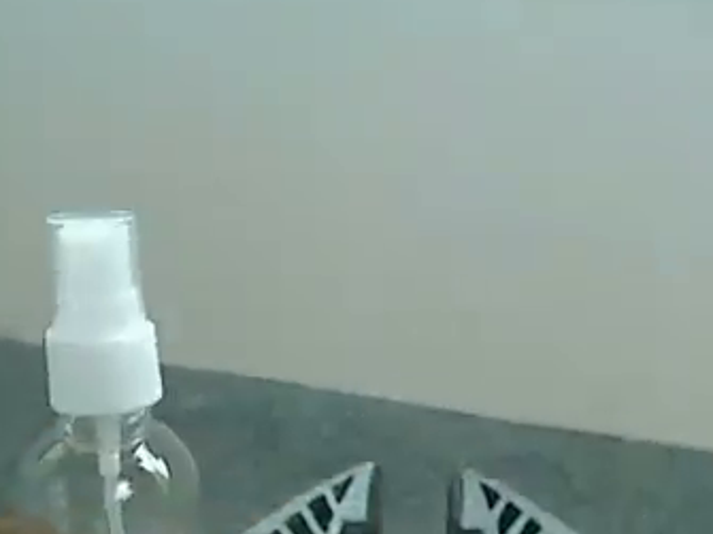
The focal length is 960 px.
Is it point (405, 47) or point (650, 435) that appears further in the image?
point (650, 435)

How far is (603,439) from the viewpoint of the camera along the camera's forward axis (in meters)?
0.42

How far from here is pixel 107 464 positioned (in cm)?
21.9

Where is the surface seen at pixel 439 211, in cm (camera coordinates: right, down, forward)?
(3.5, -2.3, 40.2)

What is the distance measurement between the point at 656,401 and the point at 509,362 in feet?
0.23

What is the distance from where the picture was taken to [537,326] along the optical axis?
0.41 metres

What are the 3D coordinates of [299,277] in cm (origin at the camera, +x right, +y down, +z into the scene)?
(-2.5, 0.5, 42.1)

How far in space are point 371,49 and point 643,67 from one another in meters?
0.11

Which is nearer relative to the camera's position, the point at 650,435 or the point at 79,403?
the point at 79,403

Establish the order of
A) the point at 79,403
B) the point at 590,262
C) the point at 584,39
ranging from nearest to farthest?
the point at 79,403
the point at 584,39
the point at 590,262

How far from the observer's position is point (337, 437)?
15.86 inches

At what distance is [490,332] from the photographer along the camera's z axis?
41.8cm

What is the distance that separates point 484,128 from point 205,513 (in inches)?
7.19

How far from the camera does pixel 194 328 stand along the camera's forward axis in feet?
1.43

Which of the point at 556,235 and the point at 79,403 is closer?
the point at 79,403

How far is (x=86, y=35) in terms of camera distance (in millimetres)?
396

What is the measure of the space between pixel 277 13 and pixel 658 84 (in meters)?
0.15

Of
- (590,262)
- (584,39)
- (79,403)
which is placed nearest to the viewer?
(79,403)

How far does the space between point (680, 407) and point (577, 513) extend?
0.275 ft

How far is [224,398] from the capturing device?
42.0 cm

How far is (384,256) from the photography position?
0.41 metres

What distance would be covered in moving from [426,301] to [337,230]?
1.93 inches

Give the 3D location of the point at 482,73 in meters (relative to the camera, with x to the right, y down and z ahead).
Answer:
(0.050, -0.077, 0.379)
